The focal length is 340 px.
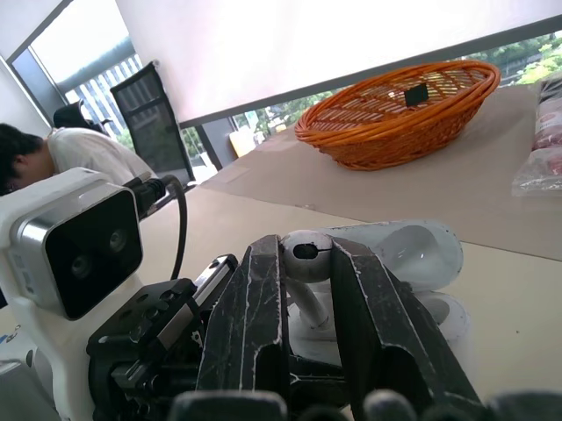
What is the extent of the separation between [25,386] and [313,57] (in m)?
0.956

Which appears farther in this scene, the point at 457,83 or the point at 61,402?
the point at 457,83

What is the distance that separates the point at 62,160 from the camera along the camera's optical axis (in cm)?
98.7

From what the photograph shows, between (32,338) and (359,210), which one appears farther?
(359,210)

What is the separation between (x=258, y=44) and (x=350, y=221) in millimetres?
839

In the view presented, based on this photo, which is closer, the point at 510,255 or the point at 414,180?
the point at 510,255

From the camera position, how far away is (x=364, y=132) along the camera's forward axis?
398mm

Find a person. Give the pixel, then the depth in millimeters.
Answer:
(53, 148), 985 millimeters

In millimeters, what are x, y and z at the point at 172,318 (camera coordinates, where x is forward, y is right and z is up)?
(132, -43, -42)

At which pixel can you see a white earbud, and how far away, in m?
(304, 250), 0.096 m

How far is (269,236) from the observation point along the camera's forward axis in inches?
3.67

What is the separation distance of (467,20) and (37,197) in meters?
0.823

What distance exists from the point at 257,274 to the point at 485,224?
0.288 m

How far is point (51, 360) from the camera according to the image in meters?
0.129

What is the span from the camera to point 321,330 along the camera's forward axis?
115 mm

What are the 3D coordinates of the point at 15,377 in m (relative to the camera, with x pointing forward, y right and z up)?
(0.159, -0.125, -0.078)

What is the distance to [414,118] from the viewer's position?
0.373 meters

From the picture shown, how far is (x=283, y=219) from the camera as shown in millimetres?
445

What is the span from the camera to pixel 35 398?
161 millimetres
